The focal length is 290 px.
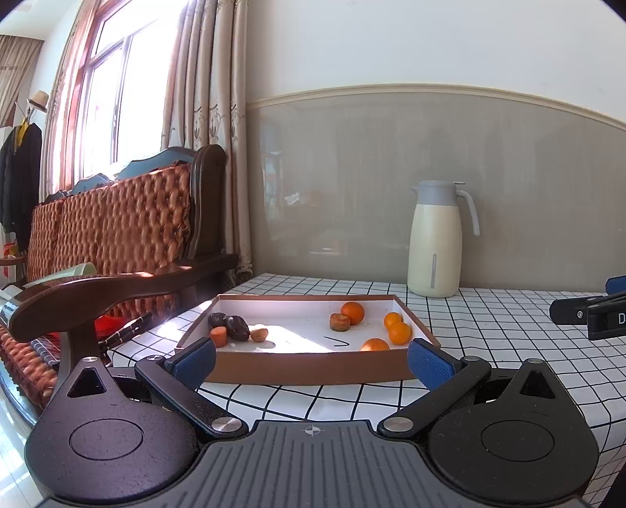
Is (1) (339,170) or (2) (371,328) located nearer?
(2) (371,328)

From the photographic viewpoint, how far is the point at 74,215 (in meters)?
0.982

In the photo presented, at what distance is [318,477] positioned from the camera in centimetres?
4.5

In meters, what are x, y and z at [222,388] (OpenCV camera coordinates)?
(-0.109, 0.143, 0.321)

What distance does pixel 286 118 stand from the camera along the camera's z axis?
80.5cm

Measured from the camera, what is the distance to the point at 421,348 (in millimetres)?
121

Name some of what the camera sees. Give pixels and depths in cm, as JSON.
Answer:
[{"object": "brown box", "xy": [305, 369], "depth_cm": 32.7}]

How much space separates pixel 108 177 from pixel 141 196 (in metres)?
0.366

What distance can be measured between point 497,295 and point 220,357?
655 millimetres

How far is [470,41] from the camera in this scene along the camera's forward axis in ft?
1.898

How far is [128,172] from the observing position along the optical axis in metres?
0.902

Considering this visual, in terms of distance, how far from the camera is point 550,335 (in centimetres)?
39.8

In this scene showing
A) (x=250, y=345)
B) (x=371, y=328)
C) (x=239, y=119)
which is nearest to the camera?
(x=250, y=345)

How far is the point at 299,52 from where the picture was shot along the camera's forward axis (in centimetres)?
75.5

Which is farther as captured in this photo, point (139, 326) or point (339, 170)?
point (339, 170)

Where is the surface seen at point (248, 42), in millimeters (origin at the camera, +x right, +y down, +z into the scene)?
(-233, -817, 797)

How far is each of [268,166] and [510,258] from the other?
76.2 cm

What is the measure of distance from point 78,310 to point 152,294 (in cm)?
18.4
